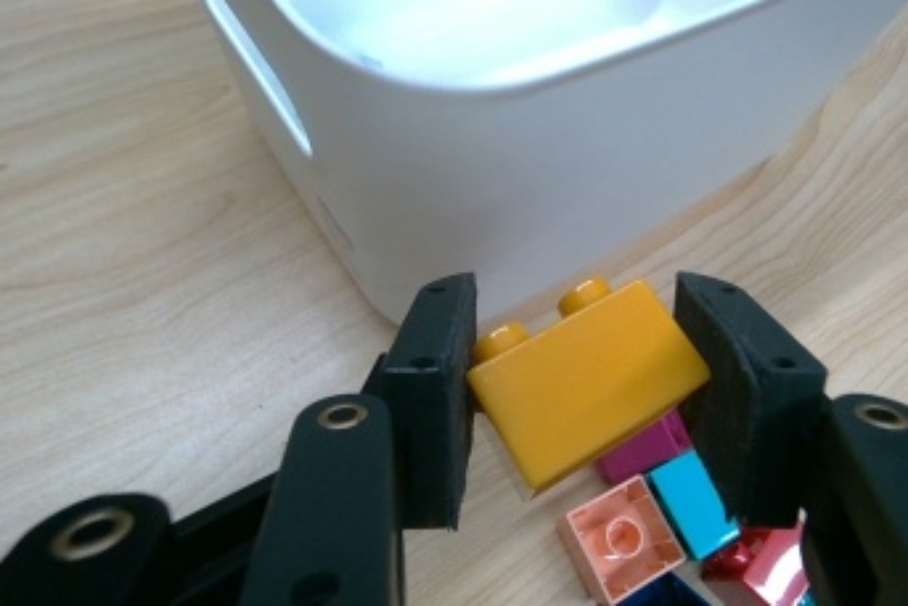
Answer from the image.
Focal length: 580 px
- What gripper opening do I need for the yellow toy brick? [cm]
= 2.0
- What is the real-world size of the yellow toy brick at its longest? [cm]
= 3.4
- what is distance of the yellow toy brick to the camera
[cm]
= 8.9
